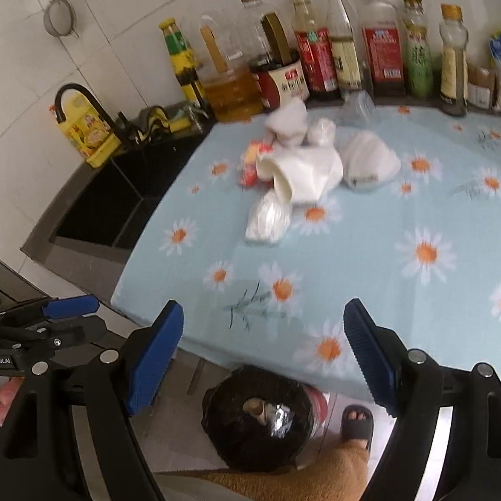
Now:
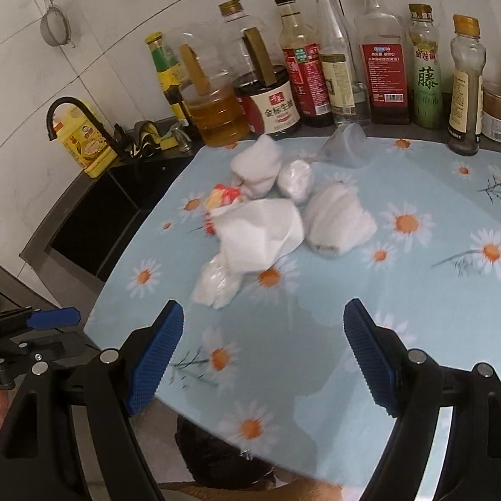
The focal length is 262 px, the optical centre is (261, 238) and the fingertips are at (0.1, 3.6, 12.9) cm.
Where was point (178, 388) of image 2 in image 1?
[239, 329]
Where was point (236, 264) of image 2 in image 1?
[294, 193]
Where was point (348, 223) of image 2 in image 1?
[382, 156]
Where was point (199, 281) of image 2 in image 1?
[253, 218]
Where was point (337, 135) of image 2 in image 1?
[348, 103]
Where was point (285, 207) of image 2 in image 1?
[325, 149]
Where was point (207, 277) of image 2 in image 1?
[264, 210]
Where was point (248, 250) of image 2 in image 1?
[300, 184]
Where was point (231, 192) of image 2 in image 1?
[267, 147]
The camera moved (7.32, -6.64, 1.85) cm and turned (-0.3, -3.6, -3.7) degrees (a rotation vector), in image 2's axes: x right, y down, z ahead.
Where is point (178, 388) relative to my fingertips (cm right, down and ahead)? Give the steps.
Match in image 1: (239, 329)
Lens distortion: too large to triangulate
Depth ≈ 22.5 cm
Right of the camera ≈ -8.5 cm
Down from the camera ≈ 15.3 cm
From the fingertips = (right, down, depth) − fingertips = (-8.5, 15.3, 22.5) − (0.1, 3.6, 12.9) = (-8.6, 11.7, 9.6) cm
Between the fingers? no
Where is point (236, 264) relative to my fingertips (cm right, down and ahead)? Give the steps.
Match in image 1: (294, 193)
Lens distortion: small
Without the rotation = (294, 193) rotated by (0.3, 3.6, 3.7) degrees = (314, 194)
Parallax in x = 314 − 236 = 78 px
Pixels from centre = 314 − 261 = 53 px
Depth = (focal length × move right − pixels from centre × move ahead) ÷ parallax = (262 × 7.32 − 53 × 1.85) ÷ 78 = (1917.84 − 98.05) ÷ 78 = 1819.79 ÷ 78 = 23.3 cm
Right of the camera = (x − centre x) × depth ÷ focal length = (236 − 261) × 23.3 ÷ 262 = -2.2 cm
Down from the camera = (y − centre y) × depth ÷ focal length = (264 − 238) × 23.3 ÷ 262 = 2.3 cm
From the fingertips = (right, down, depth) − fingertips = (-2.2, 2.3, 23.3) − (0.1, 3.6, 12.9) = (-2.3, -1.3, 10.4) cm
Between the fingers? no
